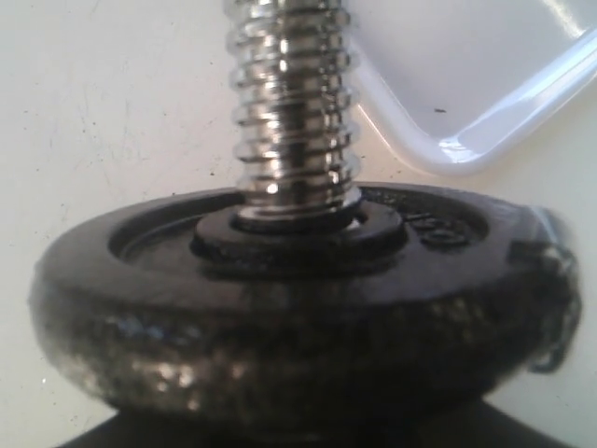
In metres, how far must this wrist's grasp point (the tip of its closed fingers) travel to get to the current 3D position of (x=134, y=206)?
0.078

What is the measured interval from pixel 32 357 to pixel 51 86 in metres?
0.099

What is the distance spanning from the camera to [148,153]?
0.554 ft

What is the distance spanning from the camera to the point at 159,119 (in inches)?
6.73

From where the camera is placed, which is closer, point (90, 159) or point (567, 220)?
point (90, 159)

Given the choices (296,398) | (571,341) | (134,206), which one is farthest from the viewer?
(571,341)

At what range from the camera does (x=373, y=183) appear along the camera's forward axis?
0.595 ft

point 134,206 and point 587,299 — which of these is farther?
point 587,299

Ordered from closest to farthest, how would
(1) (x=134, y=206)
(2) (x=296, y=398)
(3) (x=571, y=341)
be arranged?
(2) (x=296, y=398) < (1) (x=134, y=206) < (3) (x=571, y=341)

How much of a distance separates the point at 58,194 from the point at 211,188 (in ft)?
0.175

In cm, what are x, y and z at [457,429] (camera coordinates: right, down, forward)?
(2.1, 3.0, 6.1)

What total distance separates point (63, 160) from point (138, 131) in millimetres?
28

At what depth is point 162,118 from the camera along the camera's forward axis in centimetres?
17.1

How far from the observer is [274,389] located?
64 millimetres

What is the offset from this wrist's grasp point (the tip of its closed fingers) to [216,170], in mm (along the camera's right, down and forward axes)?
(-31, -44, 52)

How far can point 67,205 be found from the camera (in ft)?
0.539

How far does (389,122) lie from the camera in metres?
0.184

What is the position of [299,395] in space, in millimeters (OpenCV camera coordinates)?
(0, 27, 65)

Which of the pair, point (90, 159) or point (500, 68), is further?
point (500, 68)

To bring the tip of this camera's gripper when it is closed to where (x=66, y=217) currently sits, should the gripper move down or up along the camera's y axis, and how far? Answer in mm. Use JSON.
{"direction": "up", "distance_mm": 27}

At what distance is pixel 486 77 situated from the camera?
19.7cm

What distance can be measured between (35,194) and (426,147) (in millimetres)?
148

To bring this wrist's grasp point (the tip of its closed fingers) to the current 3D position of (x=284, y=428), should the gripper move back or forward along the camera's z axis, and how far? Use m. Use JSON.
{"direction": "back", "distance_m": 0.058}

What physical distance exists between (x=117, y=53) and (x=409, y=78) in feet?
0.377

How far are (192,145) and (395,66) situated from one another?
0.293ft

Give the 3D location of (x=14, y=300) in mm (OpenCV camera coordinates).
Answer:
(-100, 34, 165)

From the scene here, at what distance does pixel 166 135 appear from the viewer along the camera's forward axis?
0.559 ft
